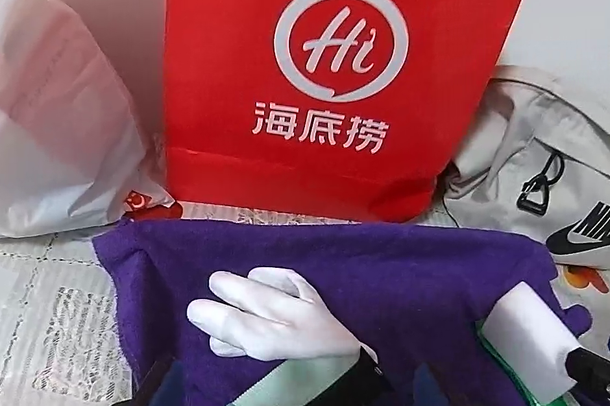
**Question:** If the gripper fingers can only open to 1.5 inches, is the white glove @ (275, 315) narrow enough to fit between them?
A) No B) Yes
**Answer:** A

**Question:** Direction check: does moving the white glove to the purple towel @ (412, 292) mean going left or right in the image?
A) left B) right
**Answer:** B

